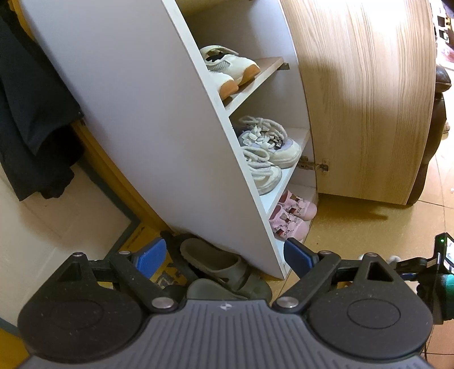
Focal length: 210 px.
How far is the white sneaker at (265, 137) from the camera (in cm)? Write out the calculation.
Physical size ≈ 14.6 cm
Opposite edges: (239, 123), (300, 157)
Apparent size = √((300 - 239)² + (157 - 123)²) = 70 px
Distance = focal length × physical size / apparent size = 210 × 14.6 / 70 = 43.8 cm
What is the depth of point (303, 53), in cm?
33.8
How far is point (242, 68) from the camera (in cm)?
26.3
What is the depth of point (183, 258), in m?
0.58
